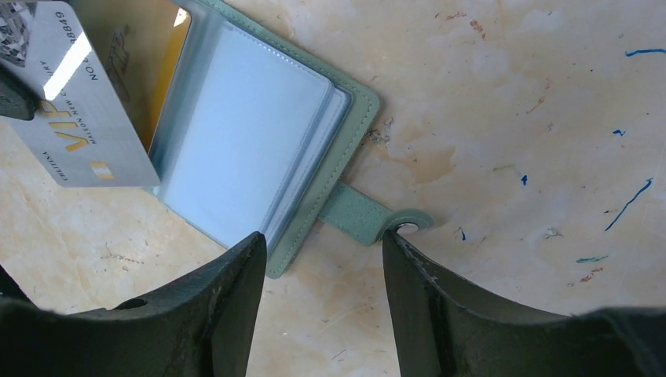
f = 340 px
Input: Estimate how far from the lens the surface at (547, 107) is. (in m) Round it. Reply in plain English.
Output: Looks like 0.13 m.
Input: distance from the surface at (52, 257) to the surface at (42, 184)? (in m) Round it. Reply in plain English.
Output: I'd say 0.05 m.
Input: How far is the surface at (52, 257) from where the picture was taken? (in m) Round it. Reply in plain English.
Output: The surface at (52, 257) sits about 0.22 m away.
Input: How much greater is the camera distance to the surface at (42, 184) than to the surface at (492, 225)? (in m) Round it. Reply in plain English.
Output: 0.06 m, approximately.
